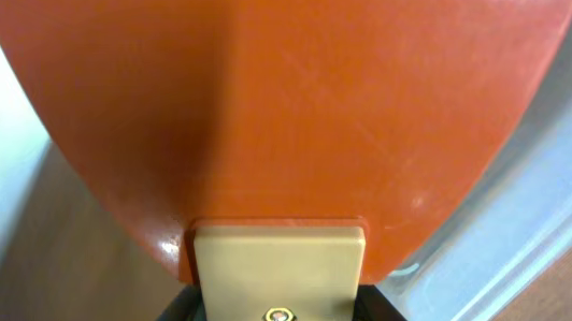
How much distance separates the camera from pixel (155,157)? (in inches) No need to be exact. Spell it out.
Three inches
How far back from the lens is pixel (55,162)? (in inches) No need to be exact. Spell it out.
Seventeen inches
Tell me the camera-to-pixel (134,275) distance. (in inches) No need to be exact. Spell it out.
Sixteen inches
